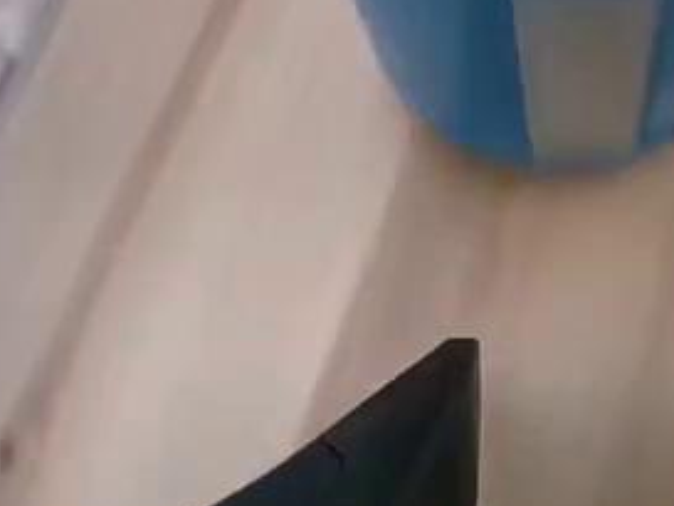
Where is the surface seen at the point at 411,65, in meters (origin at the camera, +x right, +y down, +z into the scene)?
(0.011, -0.028, 0.121)

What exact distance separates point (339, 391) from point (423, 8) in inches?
2.48

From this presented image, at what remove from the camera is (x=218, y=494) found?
134 mm

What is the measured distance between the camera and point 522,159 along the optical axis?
132mm

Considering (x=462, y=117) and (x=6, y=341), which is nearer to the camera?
(x=462, y=117)

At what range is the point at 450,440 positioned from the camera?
8.8 cm

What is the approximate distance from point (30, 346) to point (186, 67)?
0.057 metres

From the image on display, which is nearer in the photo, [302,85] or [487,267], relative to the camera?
[487,267]

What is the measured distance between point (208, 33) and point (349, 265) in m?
0.056

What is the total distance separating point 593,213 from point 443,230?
0.085 ft

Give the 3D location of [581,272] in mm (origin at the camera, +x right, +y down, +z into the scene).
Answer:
(40, 3, 128)

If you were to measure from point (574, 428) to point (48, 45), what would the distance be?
0.123 m

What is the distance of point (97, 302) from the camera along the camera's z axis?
0.149m

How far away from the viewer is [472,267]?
0.437 ft

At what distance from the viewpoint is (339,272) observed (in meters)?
0.139

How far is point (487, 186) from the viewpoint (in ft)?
0.448

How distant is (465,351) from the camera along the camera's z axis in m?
0.103

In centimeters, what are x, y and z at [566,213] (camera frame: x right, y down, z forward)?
(3.9, -0.7, 13.2)

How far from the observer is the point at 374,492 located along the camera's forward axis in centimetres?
6.8

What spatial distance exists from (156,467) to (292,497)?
0.075m
